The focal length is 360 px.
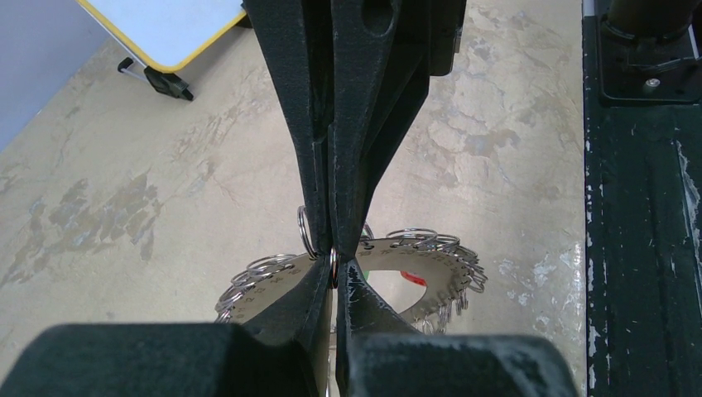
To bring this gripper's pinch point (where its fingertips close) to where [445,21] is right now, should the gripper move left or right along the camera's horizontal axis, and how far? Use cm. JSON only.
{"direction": "right", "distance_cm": 3.9}

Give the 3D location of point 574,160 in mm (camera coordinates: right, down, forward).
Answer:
(181, -35, 291)

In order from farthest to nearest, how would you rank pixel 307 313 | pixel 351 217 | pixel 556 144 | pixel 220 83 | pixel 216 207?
pixel 220 83 > pixel 216 207 > pixel 556 144 > pixel 351 217 > pixel 307 313

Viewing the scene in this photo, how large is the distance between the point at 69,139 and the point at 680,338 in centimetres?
64.4

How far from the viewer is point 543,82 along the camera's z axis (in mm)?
341

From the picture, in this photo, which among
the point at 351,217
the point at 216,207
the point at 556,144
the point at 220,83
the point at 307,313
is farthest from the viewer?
the point at 220,83

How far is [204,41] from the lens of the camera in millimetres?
444

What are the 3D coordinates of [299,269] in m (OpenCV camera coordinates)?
(-0.025, 0.030, 0.157)

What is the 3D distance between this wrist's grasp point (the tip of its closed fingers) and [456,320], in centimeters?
13.9

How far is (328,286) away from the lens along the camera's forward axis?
0.347ft

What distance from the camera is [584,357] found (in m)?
0.22

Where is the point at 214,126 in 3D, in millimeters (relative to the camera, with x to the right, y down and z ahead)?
(-164, -87, 410)

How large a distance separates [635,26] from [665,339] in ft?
0.89

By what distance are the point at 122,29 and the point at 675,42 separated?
0.55 meters

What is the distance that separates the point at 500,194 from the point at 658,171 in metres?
0.12

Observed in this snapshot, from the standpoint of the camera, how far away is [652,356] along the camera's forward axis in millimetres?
210

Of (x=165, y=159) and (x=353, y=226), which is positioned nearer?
(x=353, y=226)

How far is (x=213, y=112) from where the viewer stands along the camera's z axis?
42.5 cm

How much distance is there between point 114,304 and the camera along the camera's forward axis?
0.32m

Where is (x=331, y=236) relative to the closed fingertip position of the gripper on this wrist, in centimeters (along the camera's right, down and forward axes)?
(-0.1, -1.3, -2.3)

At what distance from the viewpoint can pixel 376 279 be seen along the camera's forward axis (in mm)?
275

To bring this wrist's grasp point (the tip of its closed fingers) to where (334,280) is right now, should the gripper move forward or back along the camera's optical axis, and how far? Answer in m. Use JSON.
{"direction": "back", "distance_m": 0.034}

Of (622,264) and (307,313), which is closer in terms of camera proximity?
(307,313)

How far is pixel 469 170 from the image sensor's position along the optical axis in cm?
30.8

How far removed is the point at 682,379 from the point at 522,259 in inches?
4.12

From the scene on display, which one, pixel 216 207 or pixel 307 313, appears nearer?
pixel 307 313

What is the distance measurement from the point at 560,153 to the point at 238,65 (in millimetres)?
391
